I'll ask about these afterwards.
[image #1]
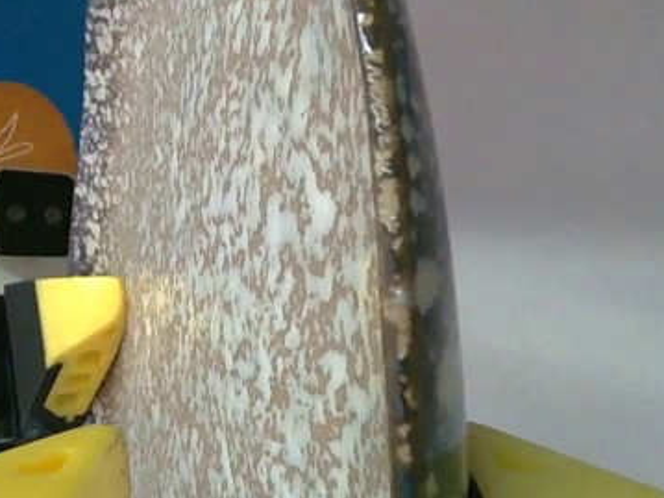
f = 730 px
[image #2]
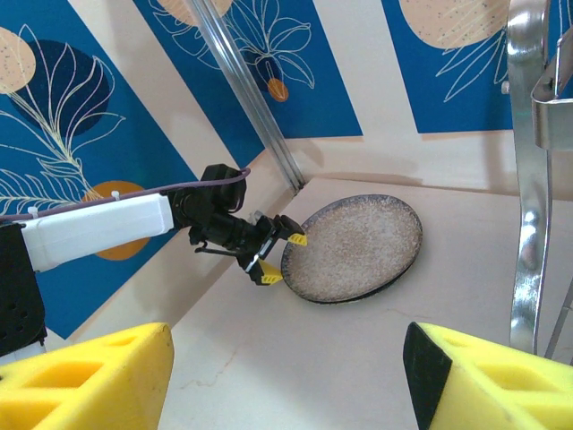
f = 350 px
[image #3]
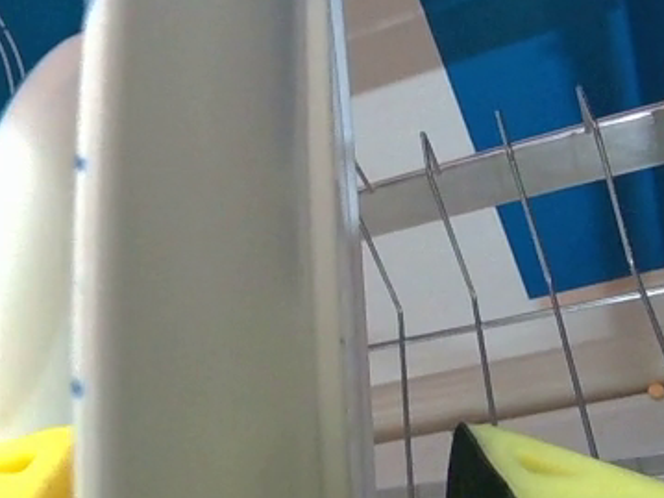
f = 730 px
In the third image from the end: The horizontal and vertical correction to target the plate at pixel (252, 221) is 5 millimetres left and 2 millimetres up.
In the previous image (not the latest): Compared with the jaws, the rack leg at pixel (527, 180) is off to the right.
